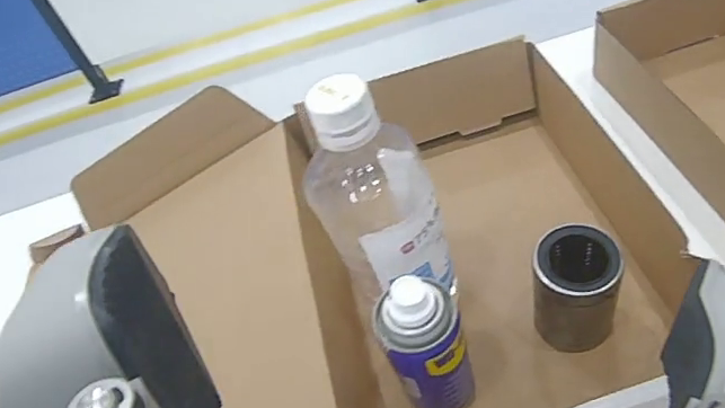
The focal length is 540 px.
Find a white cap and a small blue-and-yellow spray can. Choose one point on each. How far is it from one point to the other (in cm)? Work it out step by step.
White cap: at (339, 109), depth ≈ 24.4 cm
Small blue-and-yellow spray can: at (421, 347), depth ≈ 26.2 cm
Offset across the image ≈ 11.7 cm
Depth offset = 26.2 - 24.4 = 1.8 cm
Total distance = √(offset across the image² + depth offset²) = √(11.7² + 1.8²) = 11.8 cm
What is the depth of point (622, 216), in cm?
37.7
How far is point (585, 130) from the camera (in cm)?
39.7
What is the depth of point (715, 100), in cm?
46.4
